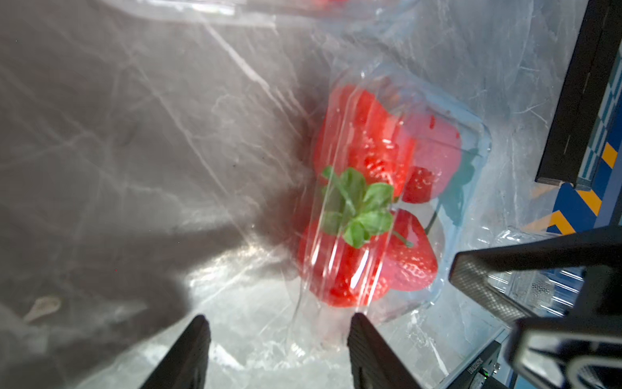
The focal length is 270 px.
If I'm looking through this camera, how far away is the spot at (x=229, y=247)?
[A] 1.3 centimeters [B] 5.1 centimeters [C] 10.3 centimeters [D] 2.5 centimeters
[C]
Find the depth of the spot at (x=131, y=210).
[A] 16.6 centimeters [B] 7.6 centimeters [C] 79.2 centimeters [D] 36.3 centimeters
[B]
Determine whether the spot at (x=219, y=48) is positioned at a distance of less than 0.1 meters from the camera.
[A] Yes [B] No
[A]
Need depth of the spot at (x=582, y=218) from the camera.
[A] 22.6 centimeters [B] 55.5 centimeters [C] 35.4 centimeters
[B]
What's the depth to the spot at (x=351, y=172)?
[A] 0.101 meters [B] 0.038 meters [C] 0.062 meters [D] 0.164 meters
[A]
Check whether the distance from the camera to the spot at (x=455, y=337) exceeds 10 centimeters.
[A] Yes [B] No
[A]
